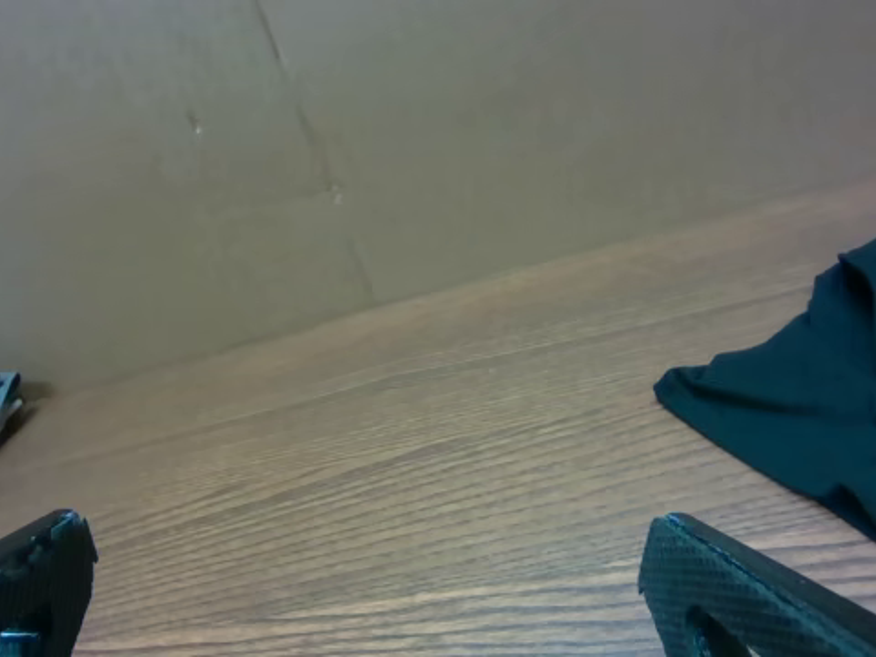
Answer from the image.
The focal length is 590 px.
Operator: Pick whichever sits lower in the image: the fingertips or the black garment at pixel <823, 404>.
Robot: the fingertips
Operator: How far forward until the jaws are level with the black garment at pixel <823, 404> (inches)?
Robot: 7.7 in
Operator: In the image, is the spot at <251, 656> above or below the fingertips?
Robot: below
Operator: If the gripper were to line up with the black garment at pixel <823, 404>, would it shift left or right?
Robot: right
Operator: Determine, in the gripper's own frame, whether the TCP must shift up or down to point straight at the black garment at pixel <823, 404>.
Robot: down
